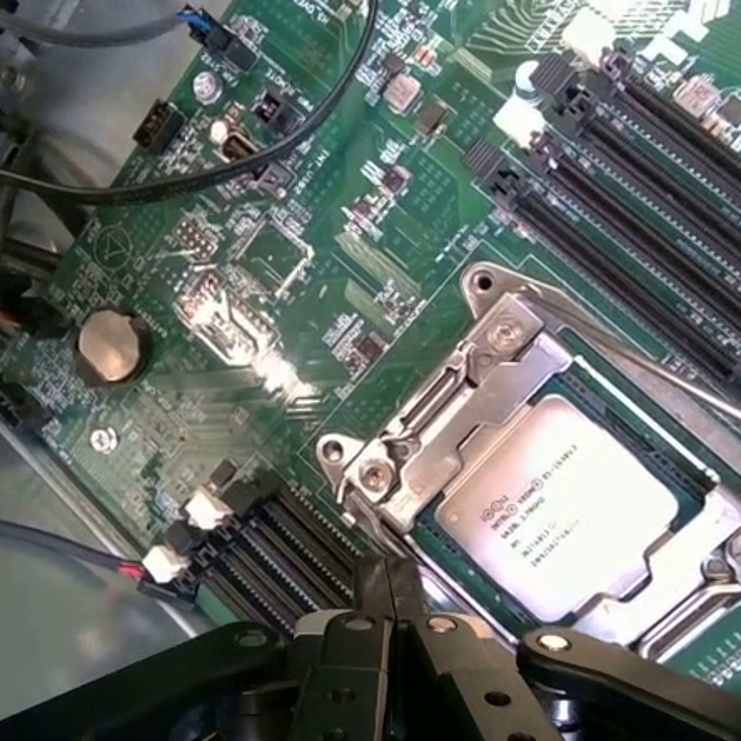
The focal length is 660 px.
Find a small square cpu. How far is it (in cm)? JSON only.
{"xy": [558, 508], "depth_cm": 14.7}
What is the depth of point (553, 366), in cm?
14.5
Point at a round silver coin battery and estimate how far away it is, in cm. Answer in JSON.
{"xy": [112, 346], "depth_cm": 18.1}
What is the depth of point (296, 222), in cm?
16.7
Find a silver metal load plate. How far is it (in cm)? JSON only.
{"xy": [469, 431], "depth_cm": 15.1}
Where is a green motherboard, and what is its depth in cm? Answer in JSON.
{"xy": [302, 244], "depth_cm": 16.7}
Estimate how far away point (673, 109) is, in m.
0.136
